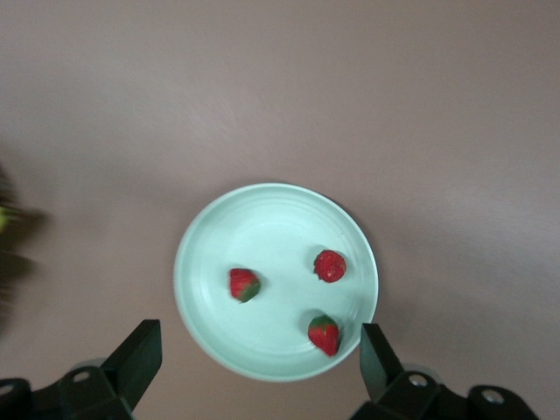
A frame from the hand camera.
How broad is the red strawberry near column 324, row 334 in cm? Reply in plain English.
Answer: Just about 3.6 cm.
I'd like to know the width of the pale mint-green plate. I need it in cm. Reply in plain English.
Answer: 19.9 cm, roughly.
From this vantage point, how far off is the pale mint-green plate in cm? Reply in plain English.
Answer: Looks like 34.8 cm.
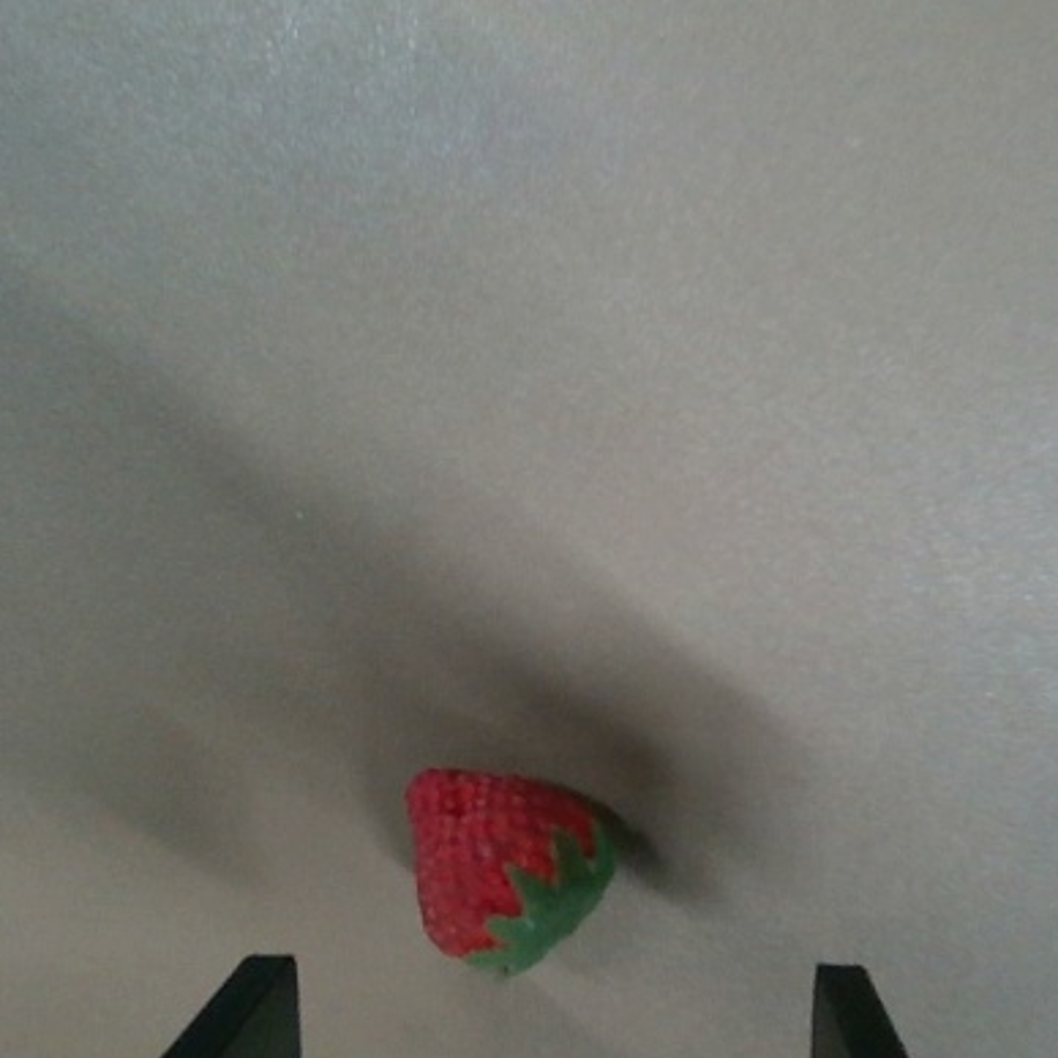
How broad is the strawberry in cm? Reply in plain English.
Answer: Just about 3.0 cm.
From this vantage point, how far off is the strawberry in cm? Reply in plain English.
Answer: Looks like 16.1 cm.
